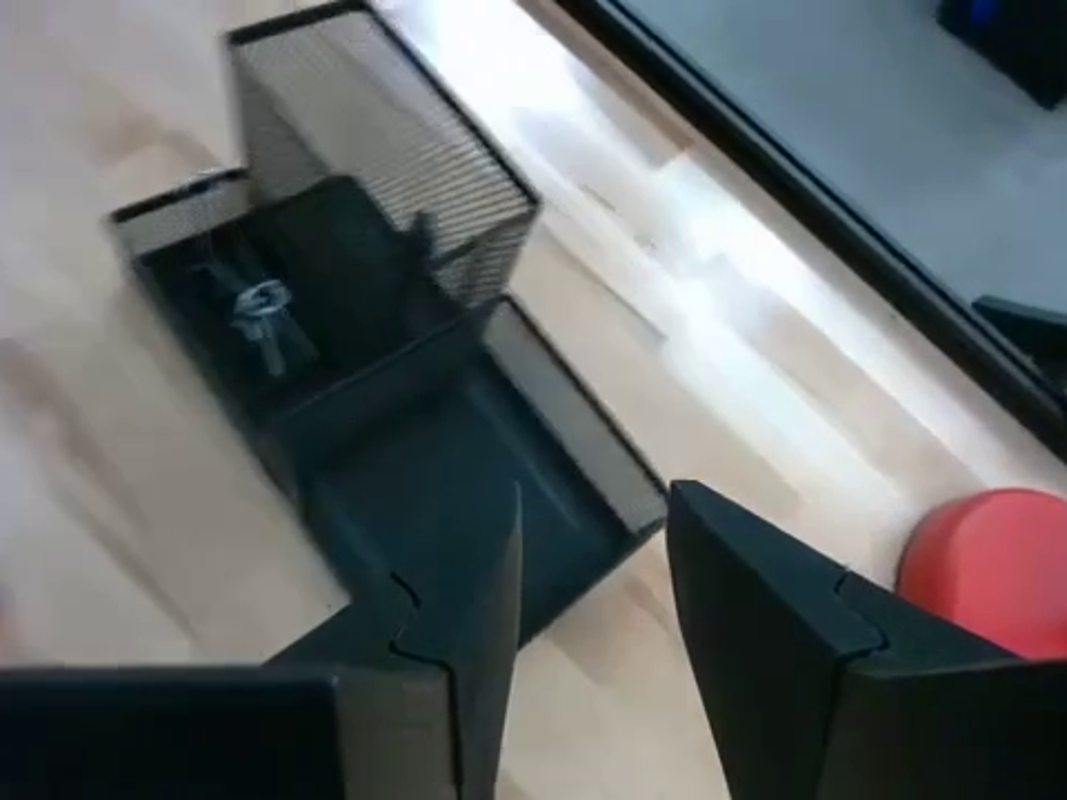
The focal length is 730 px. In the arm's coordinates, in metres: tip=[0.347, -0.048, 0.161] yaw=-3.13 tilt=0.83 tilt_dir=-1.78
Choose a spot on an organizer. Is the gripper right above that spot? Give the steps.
Organizer: pixel (379, 334)
Where the gripper would land: (456, 658)
Offset right in the image ≈ -0.040 m
Offset up in the image ≈ 0.123 m
Image right, in the arm's axes = (cos(yaw), sin(yaw)) = (cos(-3.13), sin(-3.13)) = (-1.000, -0.012)
Image up, in the arm's axes = (-sin(yaw), cos(yaw)) = (0.012, -1.000)
Move = offset right × image right + offset up × image up = -0.040 × (-1.000, -0.012) + 0.123 × (0.012, -1.000) = (0.041, -0.123) m
New position = tip + move = (0.347, -0.048) + (0.041, -0.123) = (0.388, -0.171) m
Distance to move = √(0.041² + (-0.123)²) = 0.130 m
Lined up (within 0.02 m)? 0.130 ≥ 0.02, so no
